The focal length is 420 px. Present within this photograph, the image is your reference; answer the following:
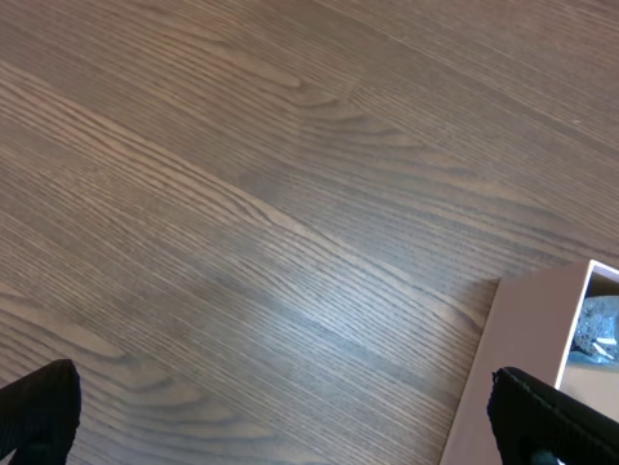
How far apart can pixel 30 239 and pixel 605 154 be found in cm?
53.4

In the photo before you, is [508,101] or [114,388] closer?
[114,388]

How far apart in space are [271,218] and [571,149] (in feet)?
0.994

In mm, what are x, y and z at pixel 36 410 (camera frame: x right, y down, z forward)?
(-52, 34, 76)

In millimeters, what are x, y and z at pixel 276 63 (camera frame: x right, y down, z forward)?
(-32, -160, 397)

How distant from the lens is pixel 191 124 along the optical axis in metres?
0.372

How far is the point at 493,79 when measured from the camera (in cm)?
42.6

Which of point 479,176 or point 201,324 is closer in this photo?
point 201,324

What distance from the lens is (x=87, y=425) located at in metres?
0.306

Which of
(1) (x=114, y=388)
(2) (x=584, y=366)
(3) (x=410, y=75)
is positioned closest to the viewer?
(1) (x=114, y=388)

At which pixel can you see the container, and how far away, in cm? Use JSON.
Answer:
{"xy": [516, 330], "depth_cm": 31.8}

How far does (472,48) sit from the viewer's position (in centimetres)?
43.1

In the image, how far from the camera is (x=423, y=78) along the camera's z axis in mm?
415

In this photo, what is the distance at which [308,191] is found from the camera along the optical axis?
372 mm

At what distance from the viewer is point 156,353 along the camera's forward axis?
1.063ft

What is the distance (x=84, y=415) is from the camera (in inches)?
12.08

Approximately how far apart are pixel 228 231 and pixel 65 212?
0.137 meters

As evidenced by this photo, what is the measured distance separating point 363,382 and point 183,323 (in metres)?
0.152
